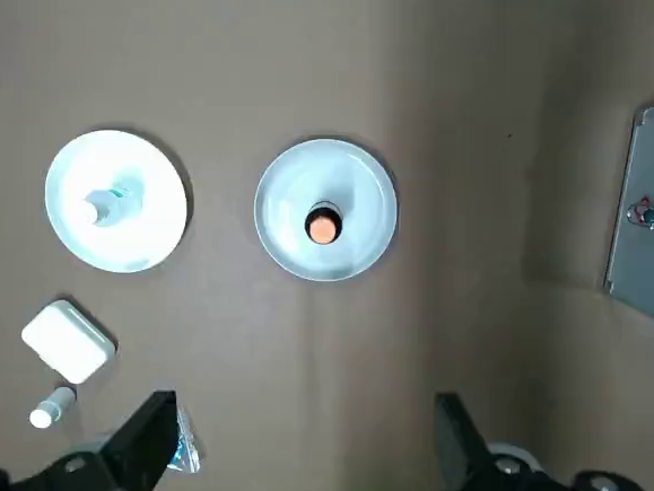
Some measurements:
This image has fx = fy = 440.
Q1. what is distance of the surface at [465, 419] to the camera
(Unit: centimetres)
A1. 11.6

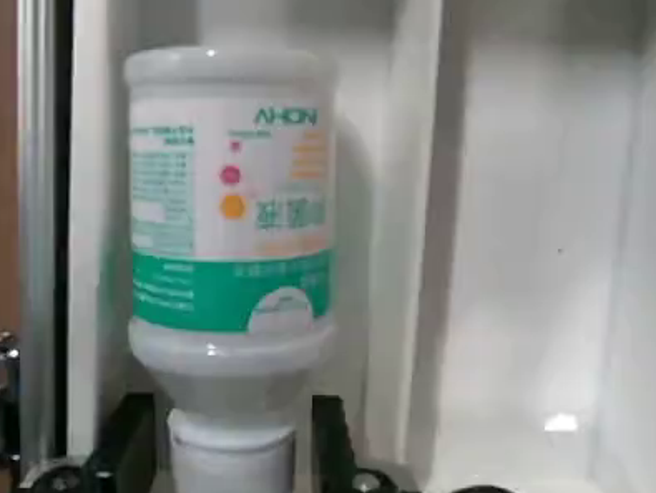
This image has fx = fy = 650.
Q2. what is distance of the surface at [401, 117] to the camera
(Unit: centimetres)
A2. 14.9

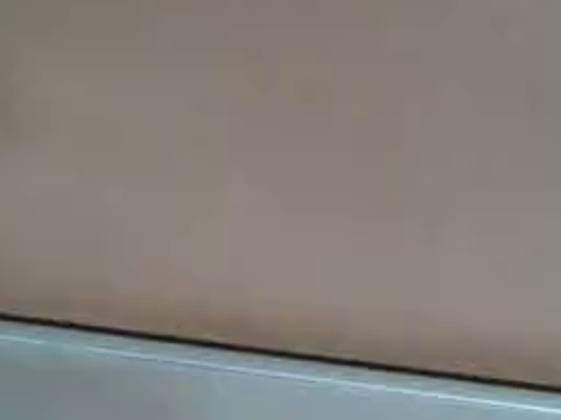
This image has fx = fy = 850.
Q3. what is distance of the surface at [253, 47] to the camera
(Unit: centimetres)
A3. 18.9

